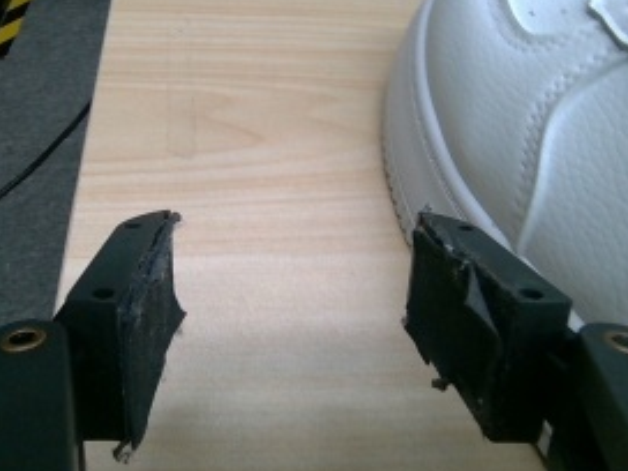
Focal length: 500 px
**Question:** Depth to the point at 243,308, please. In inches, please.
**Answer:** 5.3in

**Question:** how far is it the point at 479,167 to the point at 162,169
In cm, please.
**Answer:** 9.5cm

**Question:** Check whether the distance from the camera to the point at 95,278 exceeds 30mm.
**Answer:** yep

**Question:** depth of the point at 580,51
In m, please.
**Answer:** 0.118m

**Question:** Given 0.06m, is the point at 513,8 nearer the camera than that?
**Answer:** nope

